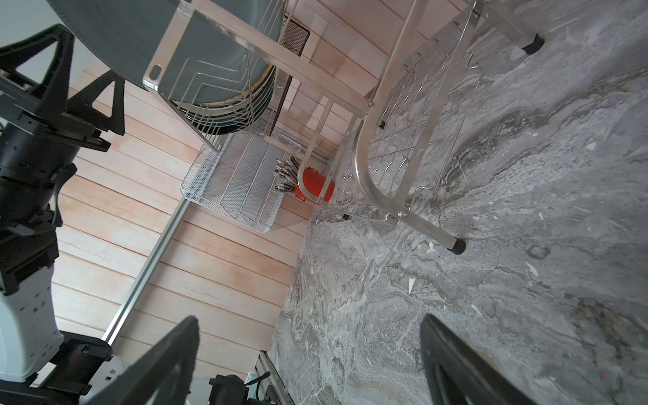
(1) What's the distance to the surface at (344, 354) from the camera position? Use mm.
Solution: 349 millimetres
(2) Guess how far the surface at (239, 331) is from the lens. Use mm.
Solution: 759 millimetres
(3) Tell me the distance between the camera and the surface at (546, 315). Use mm.
Solution: 161 millimetres
(4) Please tell me the depth of the surface at (149, 86) as seen from the camera. Use mm.
Solution: 183 millimetres
(5) The surface at (63, 265) or the surface at (287, 370), farther from camera?
Solution: the surface at (63, 265)
(6) How much distance separates the camera from the surface at (80, 184)? Use mm.
Solution: 722 millimetres
(7) Next, the distance between the surface at (287, 370) and the surface at (344, 354). Use mm.
Solution: 236 millimetres
(8) Between the surface at (149, 86) and the surface at (63, 265), how far is it? Use mm.
Solution: 803 millimetres
